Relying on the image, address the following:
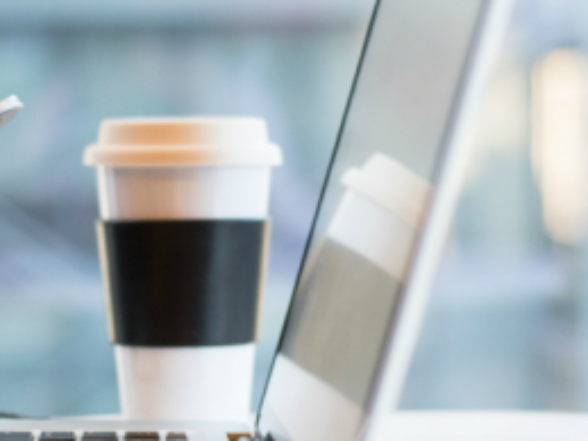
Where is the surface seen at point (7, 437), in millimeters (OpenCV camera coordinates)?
(-132, 100, 559)

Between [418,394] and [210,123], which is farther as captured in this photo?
[418,394]

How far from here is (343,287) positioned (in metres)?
0.53

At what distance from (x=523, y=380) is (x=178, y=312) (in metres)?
1.59

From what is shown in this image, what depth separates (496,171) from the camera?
87.7 inches

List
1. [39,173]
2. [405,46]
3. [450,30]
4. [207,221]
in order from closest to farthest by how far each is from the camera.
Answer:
[450,30]
[405,46]
[207,221]
[39,173]

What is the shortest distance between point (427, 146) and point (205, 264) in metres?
0.33

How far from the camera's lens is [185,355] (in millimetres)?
746

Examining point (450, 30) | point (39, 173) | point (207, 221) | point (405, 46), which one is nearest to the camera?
point (450, 30)

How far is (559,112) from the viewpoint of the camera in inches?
86.4

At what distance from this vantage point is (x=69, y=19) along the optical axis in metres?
2.17

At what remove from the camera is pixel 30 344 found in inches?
85.7

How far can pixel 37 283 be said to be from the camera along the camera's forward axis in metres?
2.13

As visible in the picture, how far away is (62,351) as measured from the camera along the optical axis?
219 cm

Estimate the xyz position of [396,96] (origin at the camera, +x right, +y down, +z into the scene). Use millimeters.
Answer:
(43, -52, 532)

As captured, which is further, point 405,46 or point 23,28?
point 23,28

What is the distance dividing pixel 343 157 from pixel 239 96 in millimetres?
1552

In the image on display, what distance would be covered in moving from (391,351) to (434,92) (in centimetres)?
11

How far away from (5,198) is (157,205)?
1.44 metres

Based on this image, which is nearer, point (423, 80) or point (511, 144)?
point (423, 80)

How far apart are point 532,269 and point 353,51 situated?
50 centimetres

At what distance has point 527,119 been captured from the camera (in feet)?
7.25

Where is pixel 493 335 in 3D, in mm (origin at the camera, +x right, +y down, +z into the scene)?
(353, 204, 2237)
